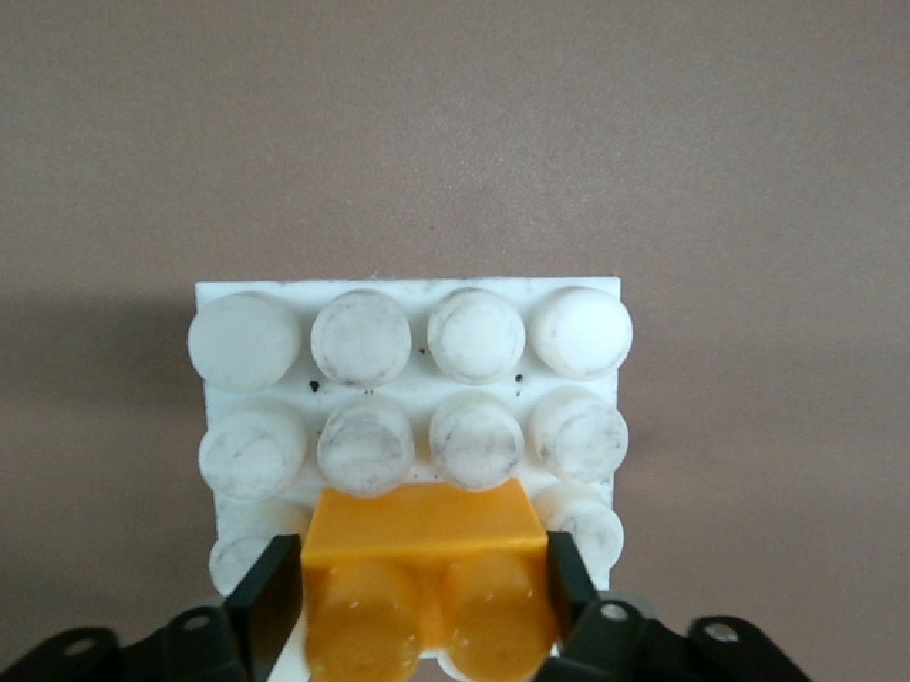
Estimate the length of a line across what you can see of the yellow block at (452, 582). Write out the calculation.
Real size ≈ 5.9 cm
Edges: (305, 587), (550, 579)
Size in pixels = √((550 - 305)² + (587 - 579)²) = 245 px
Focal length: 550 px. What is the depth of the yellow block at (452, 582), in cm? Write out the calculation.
Distance = focal length · real size / size in pixels = 550 · 5.9 / 245 = 13.2 cm
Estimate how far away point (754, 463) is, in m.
0.195
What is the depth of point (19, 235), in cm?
15.4
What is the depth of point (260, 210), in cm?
16.1
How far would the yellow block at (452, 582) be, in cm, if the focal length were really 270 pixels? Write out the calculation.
Distance = focal length · real size / size in pixels = 270 · 5.9 / 245 = 6.5 cm
